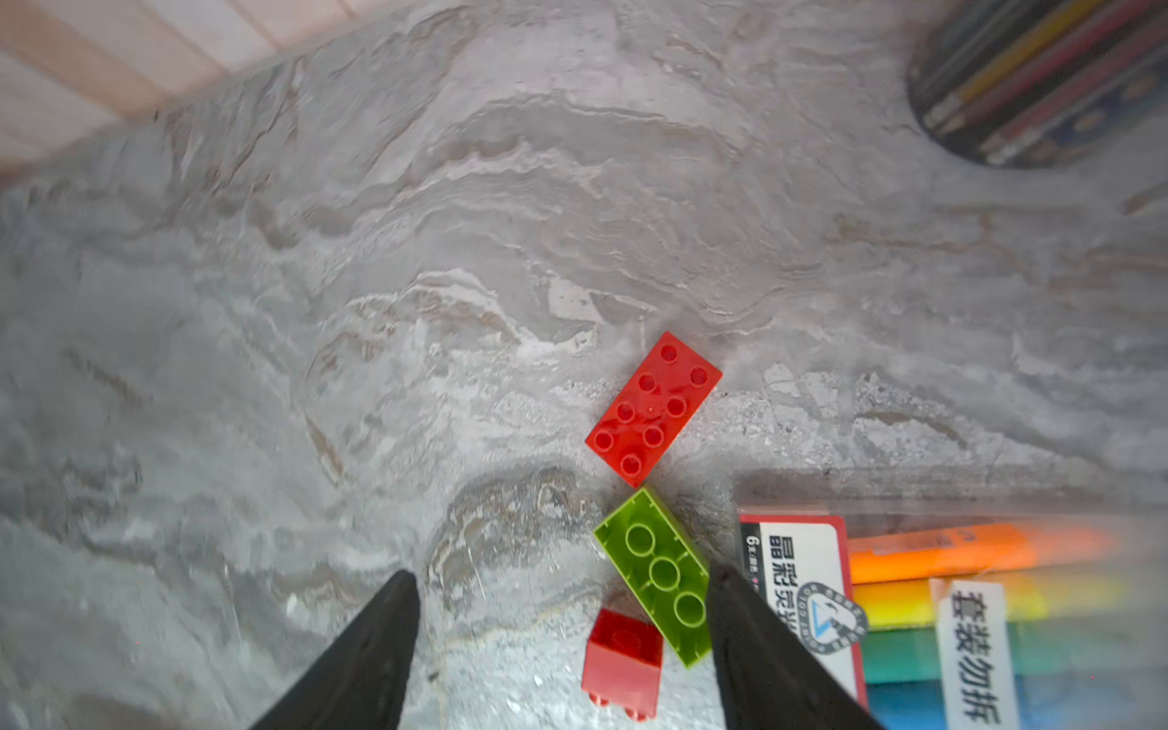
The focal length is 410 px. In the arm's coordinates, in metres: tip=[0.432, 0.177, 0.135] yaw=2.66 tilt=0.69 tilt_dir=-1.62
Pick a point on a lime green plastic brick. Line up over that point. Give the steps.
Lime green plastic brick: at (642, 538)
Going straight down, the gripper lands at: (623, 505)
Gap right in the image ≈ 0.008 m
Gap up in the image ≈ -0.014 m
Image right, in the arm's axes = (cos(yaw), sin(yaw)) = (cos(2.66), sin(2.66)) = (-0.886, 0.463)
Image up, in the arm's axes = (-sin(yaw), cos(yaw)) = (-0.463, -0.886)
Move = gap right × image right + gap up × image up = 0.008 × (-0.886, 0.463) + (-0.014) × (-0.463, -0.886) = (-0.001, 0.016) m
New position = tip + move = (0.432, 0.177) + (-0.001, 0.016) = (0.431, 0.193) m
Length of the move = √((-0.001)² + 0.016²) = 0.016 m
Lined up before the move (within 0.02 m)? 0.016 < 0.02, so yes
